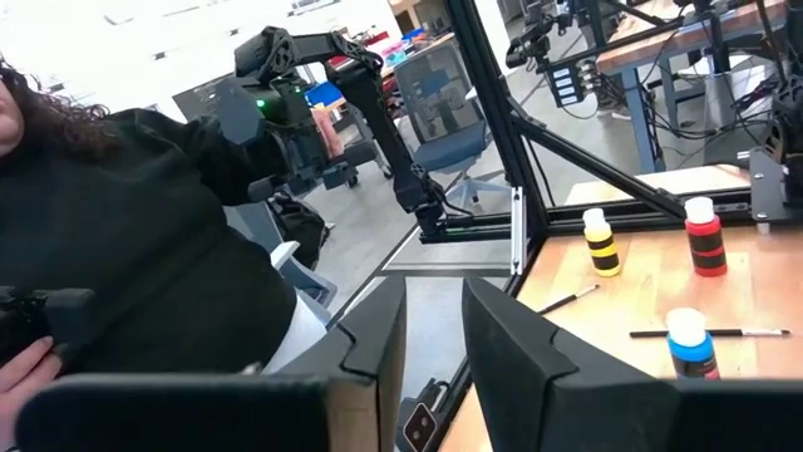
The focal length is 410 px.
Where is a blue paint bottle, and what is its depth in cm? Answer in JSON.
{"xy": [690, 339], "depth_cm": 35.2}
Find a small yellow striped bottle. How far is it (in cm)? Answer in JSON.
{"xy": [597, 232], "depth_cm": 55.6}
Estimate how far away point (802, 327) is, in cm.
40.5
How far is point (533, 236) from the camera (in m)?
0.735
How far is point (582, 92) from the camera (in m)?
1.862
